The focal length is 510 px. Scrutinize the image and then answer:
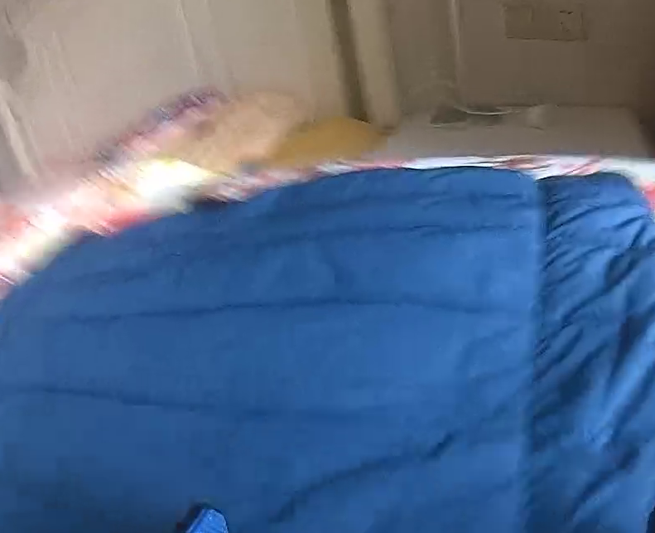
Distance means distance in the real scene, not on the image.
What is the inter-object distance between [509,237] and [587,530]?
0.444 ft

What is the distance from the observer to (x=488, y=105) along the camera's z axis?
1.068 metres

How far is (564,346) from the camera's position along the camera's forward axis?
0.556 ft

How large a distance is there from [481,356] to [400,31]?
1.061 m

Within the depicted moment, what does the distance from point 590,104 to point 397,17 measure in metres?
0.462

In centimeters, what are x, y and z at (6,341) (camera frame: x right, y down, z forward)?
(-20.9, 3.4, 28.0)

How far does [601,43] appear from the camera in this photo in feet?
2.931

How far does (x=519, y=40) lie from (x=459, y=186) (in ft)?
2.929

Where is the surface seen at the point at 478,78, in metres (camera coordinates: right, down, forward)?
(0.307, -0.426, 1.046)

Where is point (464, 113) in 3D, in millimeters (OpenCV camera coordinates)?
(278, -338, 1053)

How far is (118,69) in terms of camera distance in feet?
4.558

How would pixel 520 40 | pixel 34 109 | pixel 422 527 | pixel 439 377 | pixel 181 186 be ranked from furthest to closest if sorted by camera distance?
pixel 34 109 > pixel 520 40 > pixel 181 186 > pixel 439 377 > pixel 422 527

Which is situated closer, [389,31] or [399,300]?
[399,300]

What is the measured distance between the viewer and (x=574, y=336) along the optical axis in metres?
0.172

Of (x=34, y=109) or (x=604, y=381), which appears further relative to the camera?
(x=34, y=109)

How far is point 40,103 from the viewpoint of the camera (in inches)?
62.52

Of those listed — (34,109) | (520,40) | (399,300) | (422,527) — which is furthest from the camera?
(34,109)

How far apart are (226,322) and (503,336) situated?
0.388ft

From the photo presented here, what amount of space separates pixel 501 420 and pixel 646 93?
1.050 meters

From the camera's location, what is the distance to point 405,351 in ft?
0.606

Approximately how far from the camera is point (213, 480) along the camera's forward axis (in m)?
0.166

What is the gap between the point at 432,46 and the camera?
105.8cm
